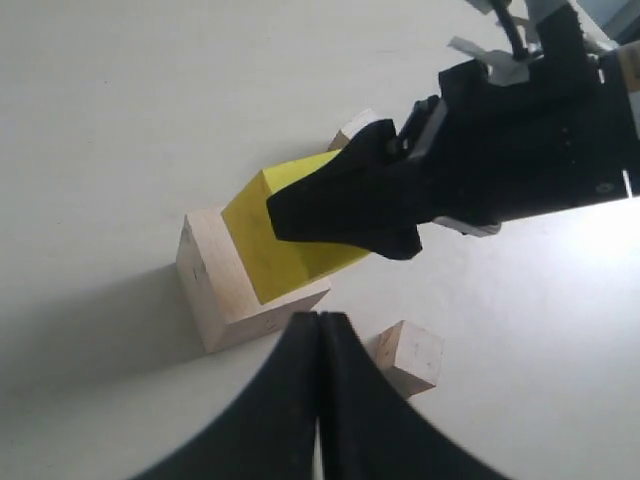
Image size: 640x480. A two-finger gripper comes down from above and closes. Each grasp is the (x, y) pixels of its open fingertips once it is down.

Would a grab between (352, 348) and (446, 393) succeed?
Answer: Yes

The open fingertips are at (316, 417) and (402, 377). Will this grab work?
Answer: No

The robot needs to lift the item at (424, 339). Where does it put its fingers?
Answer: [[376, 318], [422, 411]]

